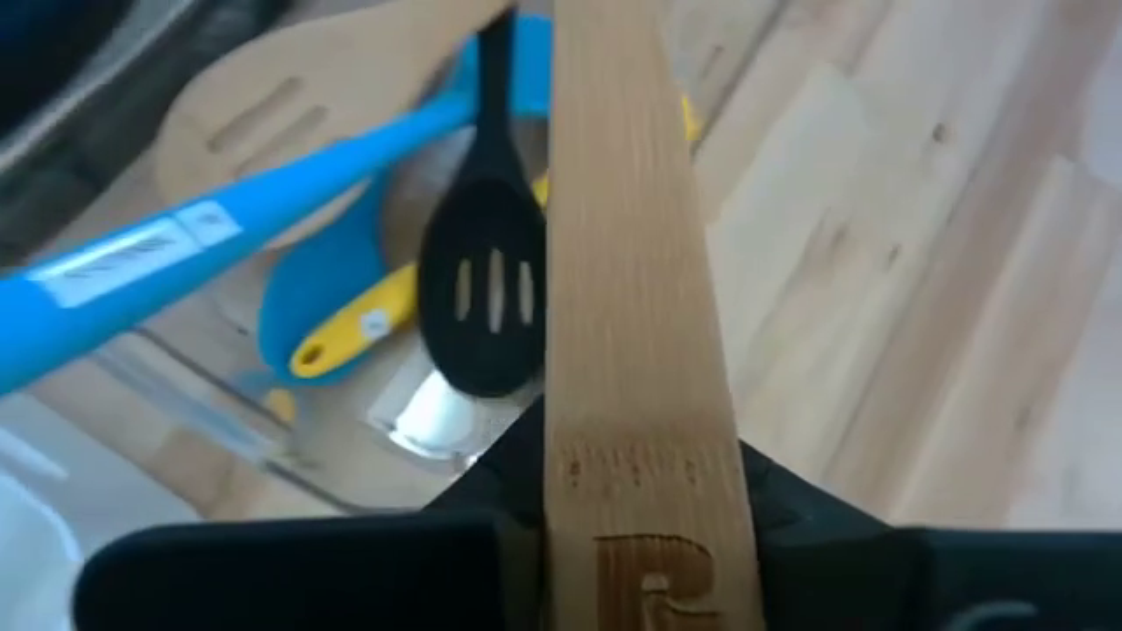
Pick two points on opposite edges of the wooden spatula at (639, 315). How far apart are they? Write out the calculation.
Real size ≈ 2.3 cm
Endpoints: (547, 321), (715, 311)
Apparent size = √((715 - 547)² + (321 - 311)²) = 168 px
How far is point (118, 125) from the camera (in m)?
0.24
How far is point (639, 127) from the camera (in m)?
0.10
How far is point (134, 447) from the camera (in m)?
0.22
